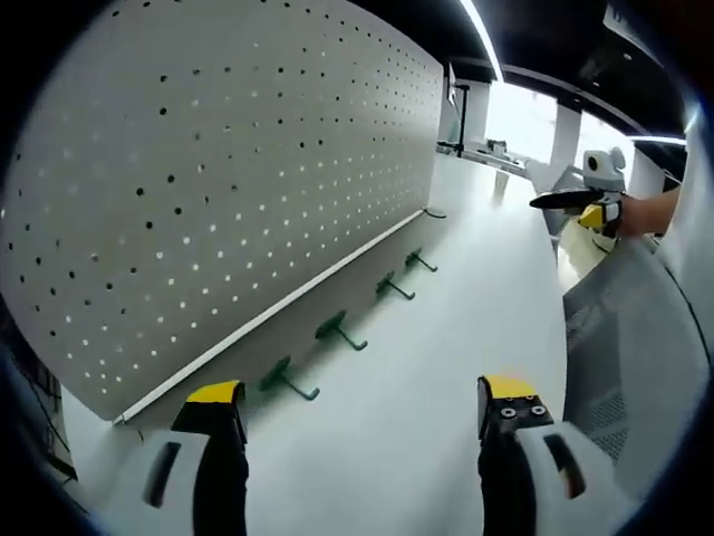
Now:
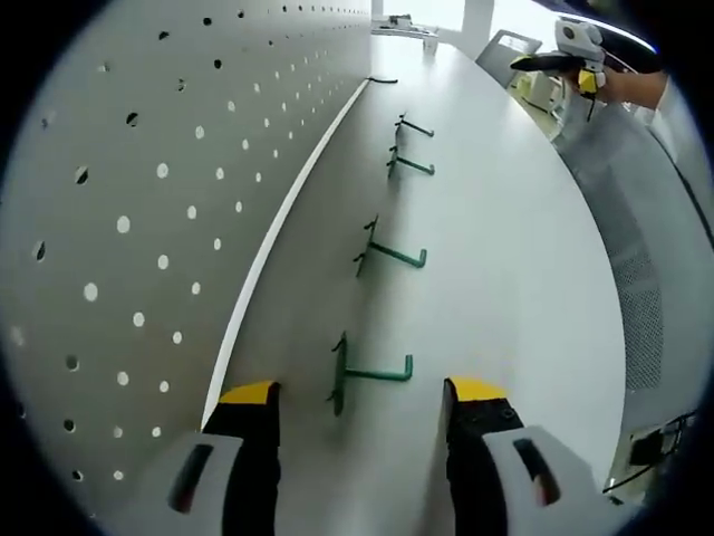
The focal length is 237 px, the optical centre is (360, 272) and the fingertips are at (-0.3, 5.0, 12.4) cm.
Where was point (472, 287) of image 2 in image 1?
[385, 375]
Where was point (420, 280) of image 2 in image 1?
[352, 356]
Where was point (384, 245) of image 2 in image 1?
[342, 329]
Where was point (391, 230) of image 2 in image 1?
[354, 323]
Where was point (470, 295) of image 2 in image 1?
[380, 378]
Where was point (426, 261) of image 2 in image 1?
[364, 348]
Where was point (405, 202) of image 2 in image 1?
[377, 311]
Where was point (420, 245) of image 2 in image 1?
[366, 338]
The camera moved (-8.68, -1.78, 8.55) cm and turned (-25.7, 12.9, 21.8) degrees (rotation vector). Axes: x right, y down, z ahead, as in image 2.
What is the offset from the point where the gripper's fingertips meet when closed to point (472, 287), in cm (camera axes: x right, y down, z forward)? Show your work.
Match in image 1: (385, 375)
Lens distortion: small
Without the rotation = (385, 375) rotated by (25.7, -12.9, -21.8) degrees = (346, 259)
Shift in x = 346 - 472 = -126 px
Pixels from centre = 346 - 360 = -14 px
Depth = (focal length * move right - pixels from centre * move ahead) / shift = (237 * (-8.68) - (-14) * 8.55) / (-126) = (-2057.16 - (-119.7)) / (-126) = -1937.46 / (-126) = 15.4 cm
Right of the camera ~ 7.9 cm
Down from the camera ~ 1.1 cm
Offset = (right, down, depth) - fingertips = (7.9, 1.1, 15.4) - (-0.3, 5.0, 12.4) = (8.2, -3.9, 3.0) cm
Between the fingers? no
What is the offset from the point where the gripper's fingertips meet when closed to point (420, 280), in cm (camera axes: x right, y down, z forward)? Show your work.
Match in image 1: (352, 356)
Lens distortion: small
Without the rotation = (352, 356) rotated by (25.7, -12.9, -21.8) degrees = (311, 256)
Shift in x = 311 - 420 = -109 px
Pixels from centre = 311 - 360 = -49 px
Depth = (focal length * move right - pixels from centre * move ahead) / shift = (237 * (-8.68) - (-49) * 8.55) / (-109) = (-2057.16 - (-418.95)) / (-109) = -1638.21 / (-109) = 15.0 cm
Right of the camera = (x - centre x) * depth / focal length = (420 - 360) * 15.0 / 237 = 3.8 cm
Down from the camera = (y - centre y) * depth / focal length = (280 - 272) * 15.0 / 237 = 0.5 cm
Offset = (right, down, depth) - fingertips = (3.8, 0.5, 15.0) - (-0.3, 5.0, 12.4) = (4.1, -4.5, 2.6) cm
Between the fingers? no
